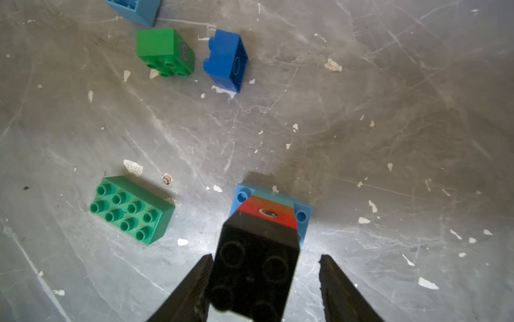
What horizontal direction in the frame should the green long brick seen at (125, 205) be shifted so that it lines up with the gripper?
a: right b: left
a
When the blue square brick seen at (225, 63) is moved to the green long brick seen at (125, 205), does it go right or left in the photo?
a: right b: left
b
Which vertical direction in the frame gets the green long brick seen at (125, 205) over to the blue square brick seen at (225, 63)?
a: up b: down
a
